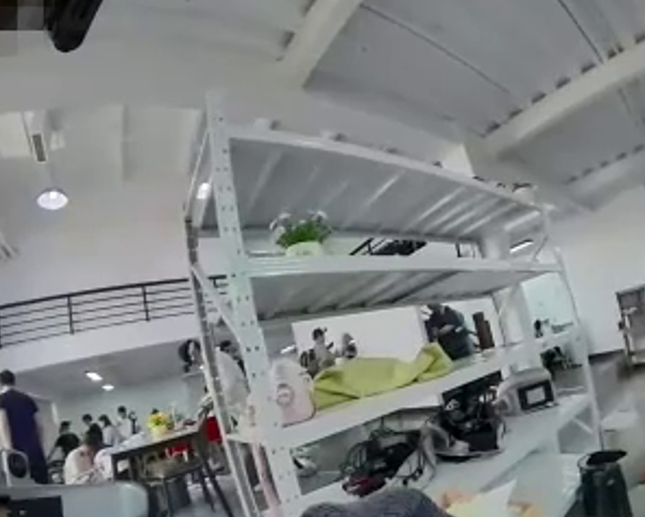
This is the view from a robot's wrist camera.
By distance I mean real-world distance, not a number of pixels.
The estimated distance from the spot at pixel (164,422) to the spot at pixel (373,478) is 2.034 m.
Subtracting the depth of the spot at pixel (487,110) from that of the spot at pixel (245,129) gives -1.563 m.
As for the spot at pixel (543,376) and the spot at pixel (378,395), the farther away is the spot at pixel (543,376).
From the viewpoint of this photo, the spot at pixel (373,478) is 0.911 m away.
